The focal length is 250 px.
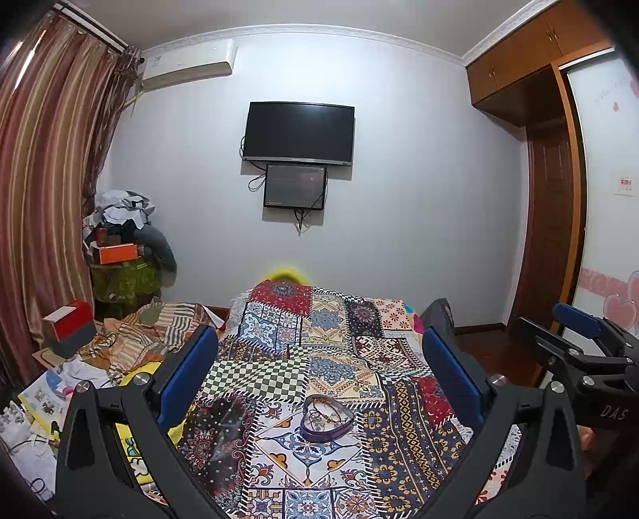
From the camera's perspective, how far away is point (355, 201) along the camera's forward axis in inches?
64.74

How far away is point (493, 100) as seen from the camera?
1297mm

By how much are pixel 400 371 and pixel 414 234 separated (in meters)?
1.30

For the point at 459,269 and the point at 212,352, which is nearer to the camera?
the point at 212,352

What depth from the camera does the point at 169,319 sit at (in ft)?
3.29

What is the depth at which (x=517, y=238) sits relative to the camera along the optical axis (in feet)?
5.78

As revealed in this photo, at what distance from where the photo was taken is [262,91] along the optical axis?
1.45 metres

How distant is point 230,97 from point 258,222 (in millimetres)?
995

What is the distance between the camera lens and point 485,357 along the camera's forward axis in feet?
4.99

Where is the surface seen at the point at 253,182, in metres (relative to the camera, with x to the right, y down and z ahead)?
(-0.462, -0.514, 1.586)

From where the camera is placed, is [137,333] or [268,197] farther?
[268,197]

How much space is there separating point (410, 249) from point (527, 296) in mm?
1262

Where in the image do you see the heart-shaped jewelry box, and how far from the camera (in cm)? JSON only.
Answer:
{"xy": [328, 417], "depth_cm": 38.2}

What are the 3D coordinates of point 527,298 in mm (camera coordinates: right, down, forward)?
(1848, 373, 1592)

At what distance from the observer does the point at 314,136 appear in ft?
4.87

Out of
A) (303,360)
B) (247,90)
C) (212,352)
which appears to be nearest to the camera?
(212,352)

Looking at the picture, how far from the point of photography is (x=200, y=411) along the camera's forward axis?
39.3 cm

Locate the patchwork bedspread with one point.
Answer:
(340, 359)

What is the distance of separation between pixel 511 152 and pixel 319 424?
2.52m
